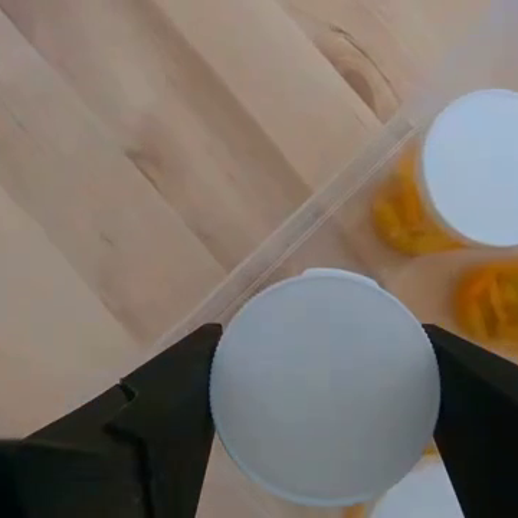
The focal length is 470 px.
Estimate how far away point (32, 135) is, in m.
0.185
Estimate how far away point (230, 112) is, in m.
0.192
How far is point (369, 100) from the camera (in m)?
0.197
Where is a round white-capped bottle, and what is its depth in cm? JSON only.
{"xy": [324, 387], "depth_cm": 9.1}
